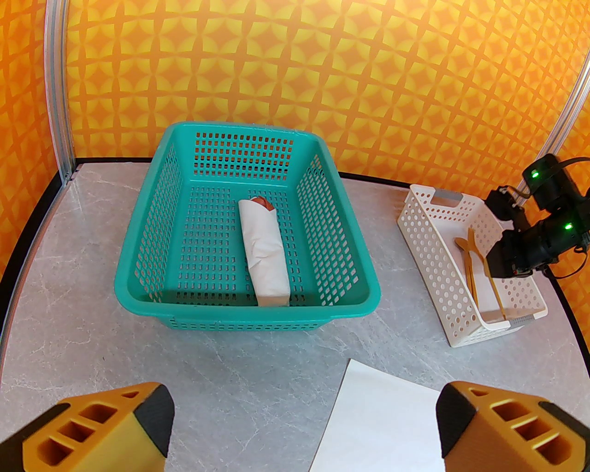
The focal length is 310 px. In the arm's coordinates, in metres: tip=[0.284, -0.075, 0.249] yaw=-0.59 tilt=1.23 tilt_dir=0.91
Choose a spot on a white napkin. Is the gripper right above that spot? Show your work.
White napkin: at (263, 243)
Where the gripper would land: (235, 446)
Gap right in the picture ~ 0.018 m
Gap up in the picture ~ 0.257 m
Picture right, in the arm's axes = (cos(yaw), sin(yaw)) = (cos(-0.59), sin(-0.59)) = (0.831, -0.556)
Picture up, in the arm's axes = (-sin(yaw), cos(yaw)) = (0.556, 0.831)
Move = gap right * picture right + gap up * picture up = 0.018 * (0.831, -0.556) + 0.257 * (0.556, 0.831) = (0.158, 0.204) m
Goal = tip + move = (0.284, -0.075) + (0.158, 0.204) = (0.442, 0.129) m
Length of the move = sqrt(0.158**2 + 0.204**2) = 0.258 m
Lined up (within 0.02 m)? 0.258 >= 0.02, so no
